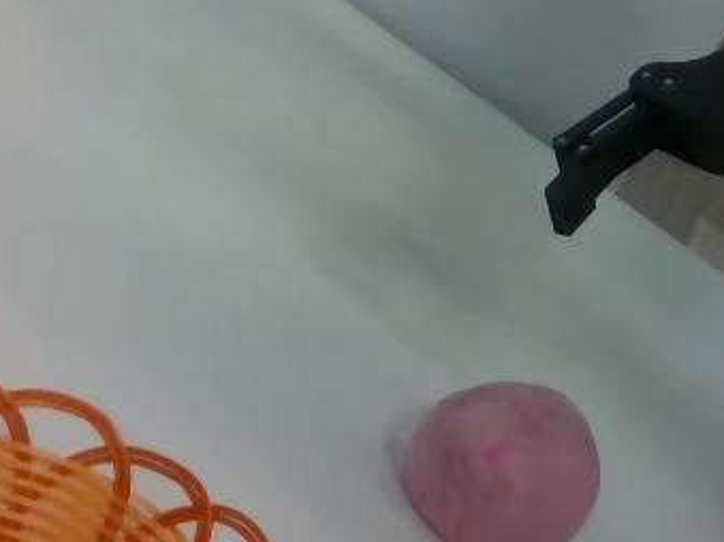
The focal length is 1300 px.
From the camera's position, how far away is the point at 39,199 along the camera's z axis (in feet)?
1.579

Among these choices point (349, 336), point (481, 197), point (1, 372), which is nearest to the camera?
point (1, 372)

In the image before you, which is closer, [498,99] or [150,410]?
[150,410]

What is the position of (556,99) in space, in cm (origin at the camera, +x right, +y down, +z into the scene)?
(12.9, -11.4, 86.0)

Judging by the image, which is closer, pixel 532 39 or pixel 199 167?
pixel 199 167

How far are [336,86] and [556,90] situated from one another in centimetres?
18.5

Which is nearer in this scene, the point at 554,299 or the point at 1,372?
the point at 1,372

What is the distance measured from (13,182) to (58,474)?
200 mm

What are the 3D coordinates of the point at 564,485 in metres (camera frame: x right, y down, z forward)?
(0.068, 0.072, 0.443)

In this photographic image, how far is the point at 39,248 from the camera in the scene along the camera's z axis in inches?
17.98

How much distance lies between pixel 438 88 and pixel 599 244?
15.7 cm

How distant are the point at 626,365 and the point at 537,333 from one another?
0.058 metres

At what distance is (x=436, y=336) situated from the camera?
568 millimetres

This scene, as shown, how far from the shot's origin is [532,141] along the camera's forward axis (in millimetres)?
858

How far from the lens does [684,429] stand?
2.055 ft

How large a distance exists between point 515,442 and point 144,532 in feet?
0.552

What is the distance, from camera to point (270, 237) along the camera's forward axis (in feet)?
1.823

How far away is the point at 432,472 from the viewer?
1.484 ft

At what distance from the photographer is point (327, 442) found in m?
0.460

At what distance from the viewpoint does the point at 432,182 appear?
706 millimetres

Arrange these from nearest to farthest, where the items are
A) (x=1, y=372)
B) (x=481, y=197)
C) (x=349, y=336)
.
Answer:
(x=1, y=372) < (x=349, y=336) < (x=481, y=197)

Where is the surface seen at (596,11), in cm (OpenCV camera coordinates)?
(15.1, -16.7, 82.9)

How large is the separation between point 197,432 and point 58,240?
95 mm
